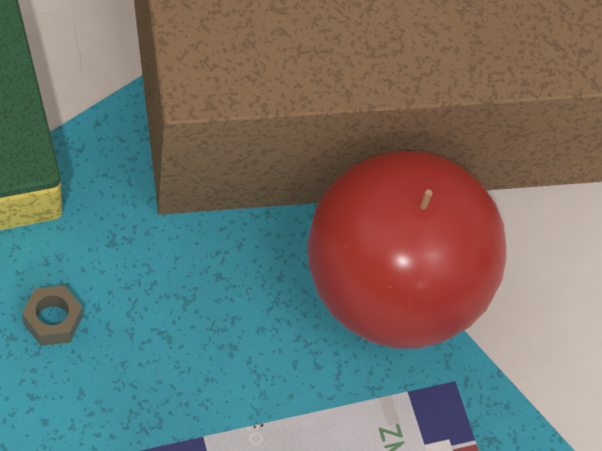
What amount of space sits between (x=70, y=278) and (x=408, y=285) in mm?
136

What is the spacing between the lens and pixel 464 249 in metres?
0.53

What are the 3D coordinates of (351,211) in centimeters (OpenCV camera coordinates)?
(1.8, -0.5, 53.5)

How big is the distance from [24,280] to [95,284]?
0.03 meters

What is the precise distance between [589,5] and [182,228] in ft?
0.59

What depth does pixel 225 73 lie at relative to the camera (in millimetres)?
545

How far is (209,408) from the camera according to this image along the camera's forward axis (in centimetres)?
56.0

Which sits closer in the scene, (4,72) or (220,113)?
(220,113)

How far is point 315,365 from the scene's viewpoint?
0.57 m

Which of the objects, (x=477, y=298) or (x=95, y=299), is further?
(x=95, y=299)

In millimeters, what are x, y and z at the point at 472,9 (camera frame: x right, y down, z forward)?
(65, -82, 571)

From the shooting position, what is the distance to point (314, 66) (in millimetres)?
551

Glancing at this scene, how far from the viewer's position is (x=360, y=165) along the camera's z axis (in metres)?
0.55

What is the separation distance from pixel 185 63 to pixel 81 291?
9.9 cm

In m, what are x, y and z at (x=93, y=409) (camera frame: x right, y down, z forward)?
(-0.076, 0.068, 0.554)

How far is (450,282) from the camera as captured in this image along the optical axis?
52.9 centimetres

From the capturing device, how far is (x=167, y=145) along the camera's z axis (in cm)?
54.6

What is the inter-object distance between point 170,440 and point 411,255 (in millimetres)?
114

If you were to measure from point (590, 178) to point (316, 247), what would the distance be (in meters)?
0.14

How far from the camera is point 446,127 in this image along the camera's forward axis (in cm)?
56.4
